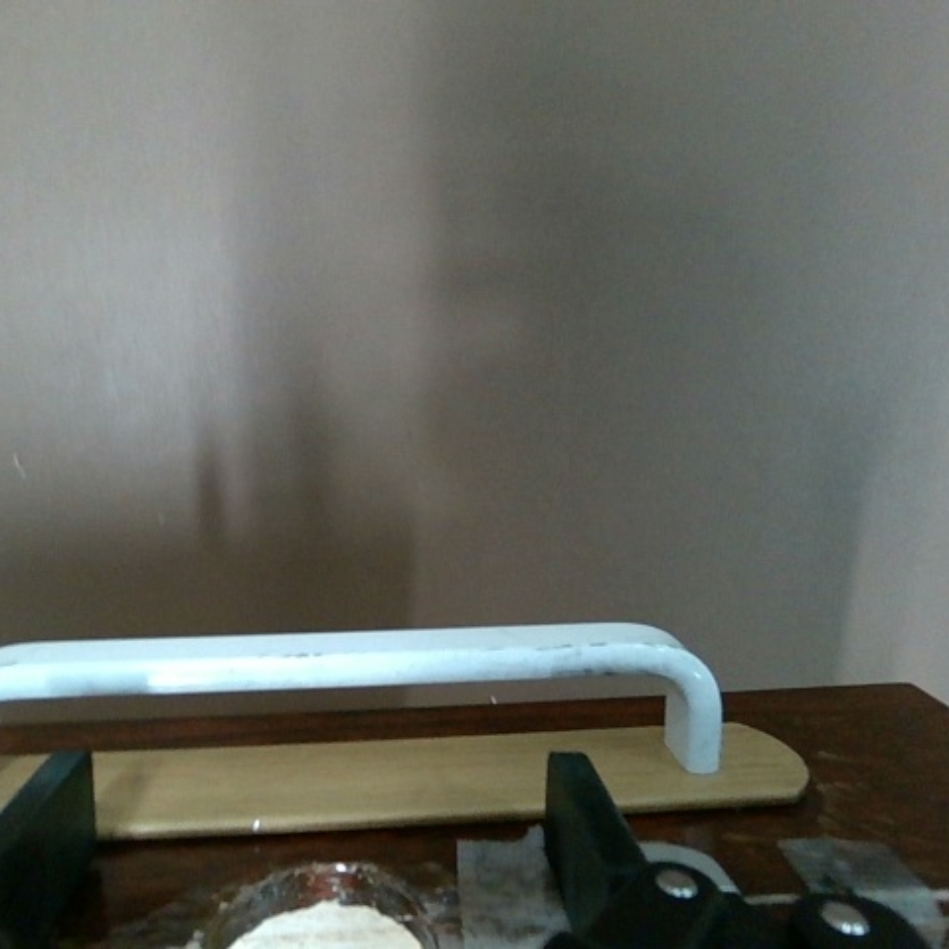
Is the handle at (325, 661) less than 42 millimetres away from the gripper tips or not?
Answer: Yes
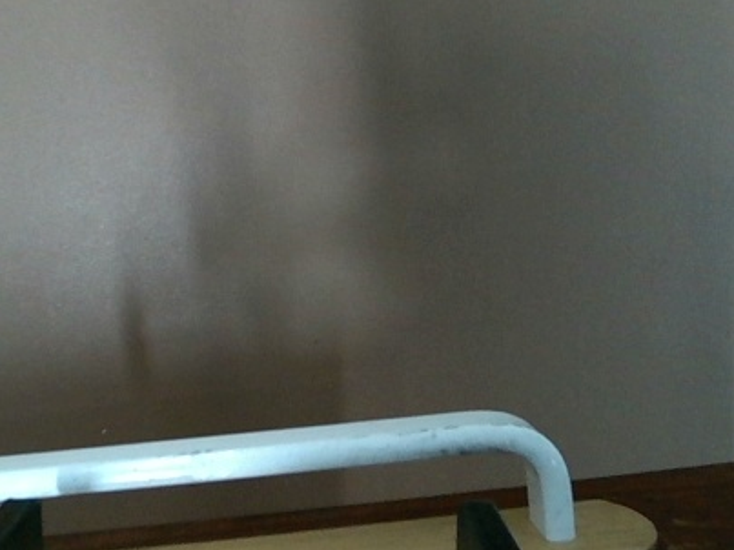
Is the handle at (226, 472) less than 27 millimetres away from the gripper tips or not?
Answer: Yes
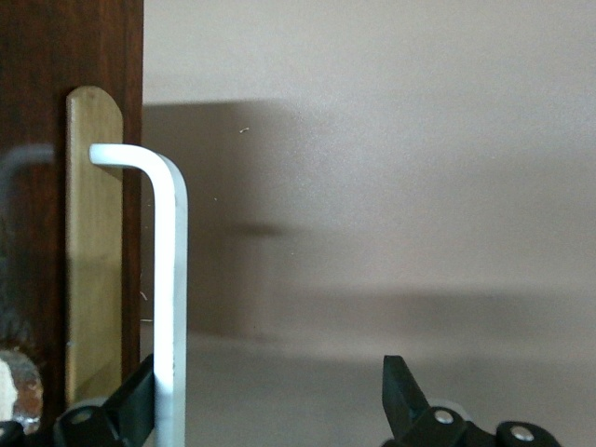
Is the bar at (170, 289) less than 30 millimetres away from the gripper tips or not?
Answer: No
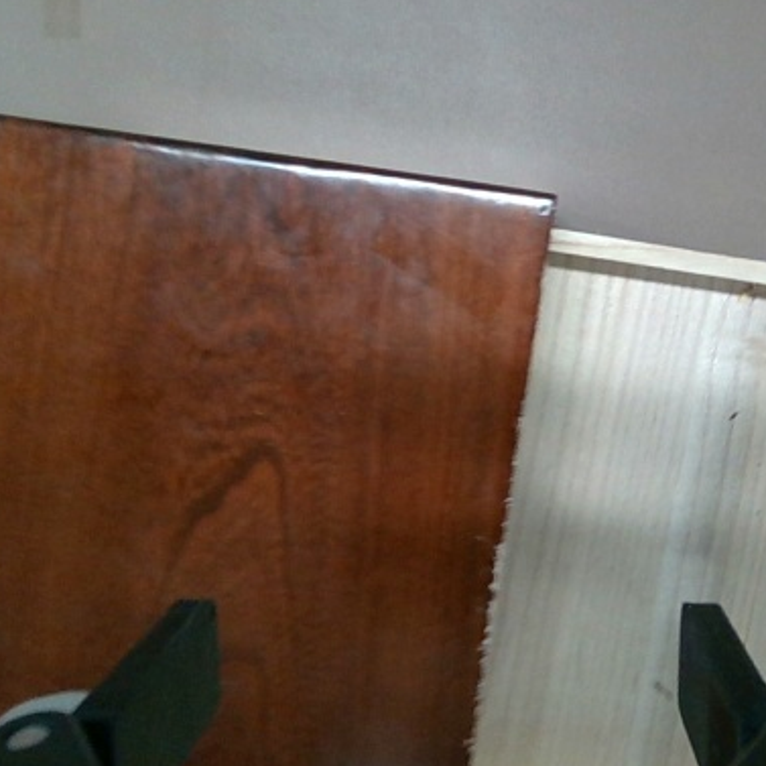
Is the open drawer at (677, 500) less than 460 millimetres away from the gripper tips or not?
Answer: Yes
